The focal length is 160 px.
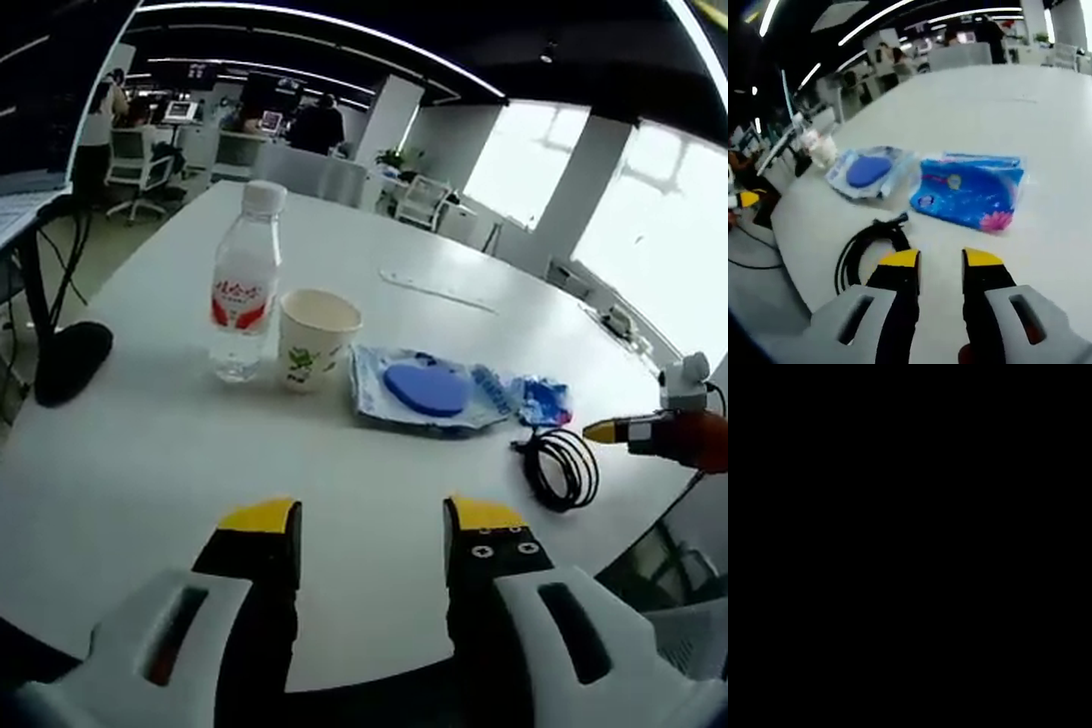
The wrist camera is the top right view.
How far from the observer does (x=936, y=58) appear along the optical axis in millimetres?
890

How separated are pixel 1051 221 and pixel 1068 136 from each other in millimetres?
182

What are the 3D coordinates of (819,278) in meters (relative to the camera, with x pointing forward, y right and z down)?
(0.187, -0.146, 0.147)

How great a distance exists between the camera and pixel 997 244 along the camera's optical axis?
13.5 centimetres

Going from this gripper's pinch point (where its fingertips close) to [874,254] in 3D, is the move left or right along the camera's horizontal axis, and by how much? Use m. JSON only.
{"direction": "left", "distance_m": 0.079}

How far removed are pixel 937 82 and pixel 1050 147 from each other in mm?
599

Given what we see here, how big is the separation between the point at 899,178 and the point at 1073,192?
25.0cm

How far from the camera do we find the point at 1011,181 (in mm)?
145

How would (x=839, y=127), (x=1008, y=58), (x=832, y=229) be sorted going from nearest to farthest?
(x=832, y=229)
(x=839, y=127)
(x=1008, y=58)

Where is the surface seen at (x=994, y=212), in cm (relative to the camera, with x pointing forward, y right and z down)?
(15.4, 9.0, 3.3)

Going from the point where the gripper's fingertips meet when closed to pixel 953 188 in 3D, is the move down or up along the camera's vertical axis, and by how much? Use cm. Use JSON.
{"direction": "up", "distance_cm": 4.4}

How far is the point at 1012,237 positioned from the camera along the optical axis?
0.432ft

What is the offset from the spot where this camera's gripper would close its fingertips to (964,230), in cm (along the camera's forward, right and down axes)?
(3.5, 2.6, 0.2)

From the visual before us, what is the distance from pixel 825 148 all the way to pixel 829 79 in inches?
197.10

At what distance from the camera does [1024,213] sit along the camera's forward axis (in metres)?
0.141

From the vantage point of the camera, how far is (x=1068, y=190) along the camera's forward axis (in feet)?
0.409

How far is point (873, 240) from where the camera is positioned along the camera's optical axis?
20.0cm

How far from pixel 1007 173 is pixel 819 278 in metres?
0.298

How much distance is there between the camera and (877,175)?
0.890 feet

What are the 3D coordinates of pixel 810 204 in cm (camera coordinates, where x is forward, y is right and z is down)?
(33.3, -24.4, 5.4)

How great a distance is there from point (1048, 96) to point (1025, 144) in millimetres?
263

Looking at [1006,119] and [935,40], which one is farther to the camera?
[935,40]

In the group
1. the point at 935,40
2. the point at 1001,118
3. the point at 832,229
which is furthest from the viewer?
the point at 935,40

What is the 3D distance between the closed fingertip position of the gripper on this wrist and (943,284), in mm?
49

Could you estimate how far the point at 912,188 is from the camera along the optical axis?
237 millimetres

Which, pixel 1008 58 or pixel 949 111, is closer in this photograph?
pixel 949 111

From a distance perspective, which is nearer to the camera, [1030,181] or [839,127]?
[1030,181]
